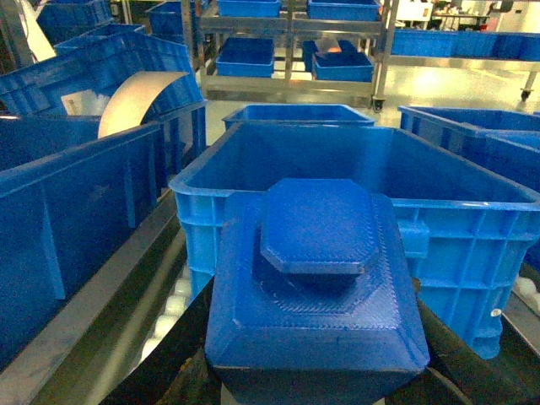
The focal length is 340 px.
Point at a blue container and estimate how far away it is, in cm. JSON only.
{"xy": [308, 328], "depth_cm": 6.1}
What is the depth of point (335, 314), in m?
0.062
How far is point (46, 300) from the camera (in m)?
0.356
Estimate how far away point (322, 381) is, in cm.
6.5
